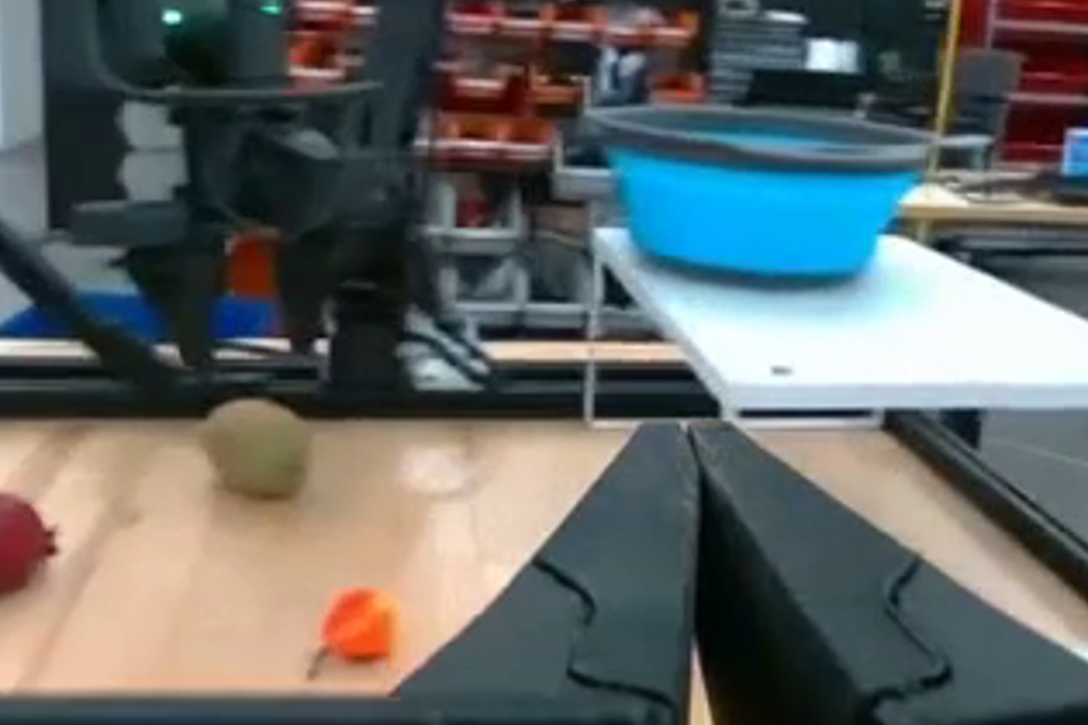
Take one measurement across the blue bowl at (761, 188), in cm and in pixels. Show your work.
Actual span ≈ 14.9 cm
Opposite edges: (618, 181), (900, 203)
Span in the image = √((900 - 618)² + (203 - 181)²) = 283 px
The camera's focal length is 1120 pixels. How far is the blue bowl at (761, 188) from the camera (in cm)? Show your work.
Depth = focal length · actual span / span in the image = 1120 · 14.9 / 283 = 59.0 cm
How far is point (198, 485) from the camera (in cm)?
63.6
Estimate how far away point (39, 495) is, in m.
0.608
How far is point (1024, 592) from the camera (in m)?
0.568
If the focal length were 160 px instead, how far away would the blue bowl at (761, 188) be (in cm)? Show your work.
Depth = focal length · actual span / span in the image = 160 · 14.9 / 283 = 8.4 cm
